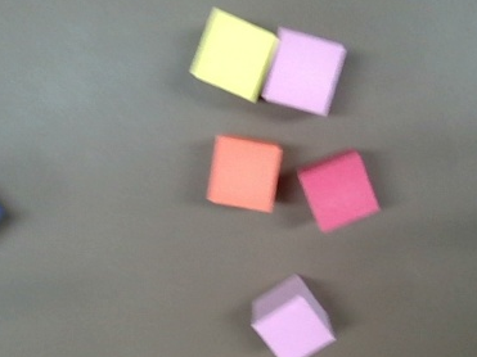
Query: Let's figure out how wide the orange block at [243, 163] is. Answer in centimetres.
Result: 6.2 centimetres.
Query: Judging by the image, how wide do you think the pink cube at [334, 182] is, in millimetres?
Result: 59 millimetres.
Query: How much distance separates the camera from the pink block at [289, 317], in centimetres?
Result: 50.6 centimetres.
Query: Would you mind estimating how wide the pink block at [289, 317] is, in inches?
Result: 2.7 inches.
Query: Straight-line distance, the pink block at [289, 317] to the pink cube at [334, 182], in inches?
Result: 5.6 inches.
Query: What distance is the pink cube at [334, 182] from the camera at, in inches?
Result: 18.6 inches.
